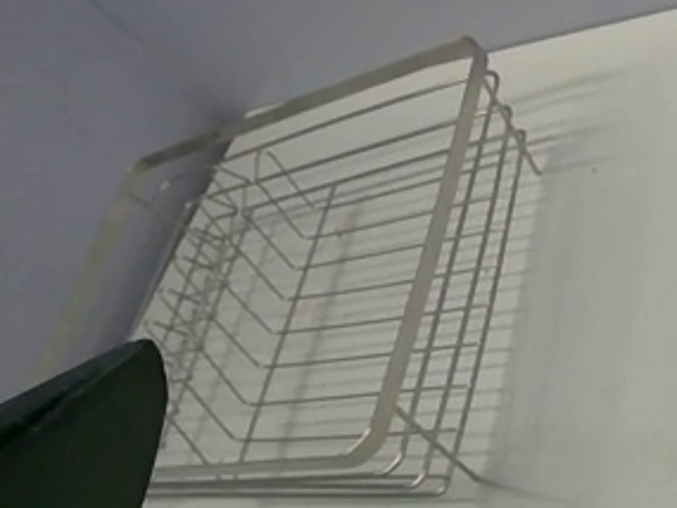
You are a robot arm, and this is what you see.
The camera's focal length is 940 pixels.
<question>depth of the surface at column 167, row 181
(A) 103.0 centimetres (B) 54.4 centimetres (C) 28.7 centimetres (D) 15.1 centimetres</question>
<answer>A</answer>
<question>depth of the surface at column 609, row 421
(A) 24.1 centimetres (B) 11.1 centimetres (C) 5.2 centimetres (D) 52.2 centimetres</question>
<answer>D</answer>
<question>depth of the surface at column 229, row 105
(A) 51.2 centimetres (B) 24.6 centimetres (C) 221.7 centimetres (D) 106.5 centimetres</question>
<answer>D</answer>
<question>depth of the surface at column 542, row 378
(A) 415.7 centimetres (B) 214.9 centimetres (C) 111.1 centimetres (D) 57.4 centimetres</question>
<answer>D</answer>
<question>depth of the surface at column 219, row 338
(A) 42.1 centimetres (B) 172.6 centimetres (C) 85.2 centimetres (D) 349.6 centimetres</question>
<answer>C</answer>
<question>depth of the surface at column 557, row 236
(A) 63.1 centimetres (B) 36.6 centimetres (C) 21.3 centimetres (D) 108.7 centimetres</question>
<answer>A</answer>
